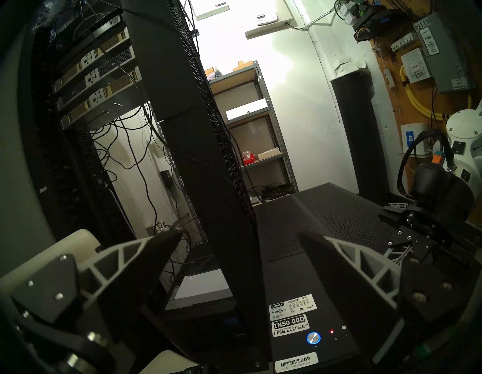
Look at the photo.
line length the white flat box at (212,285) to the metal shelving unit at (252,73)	154.3 centimetres
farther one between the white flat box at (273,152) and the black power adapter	The black power adapter
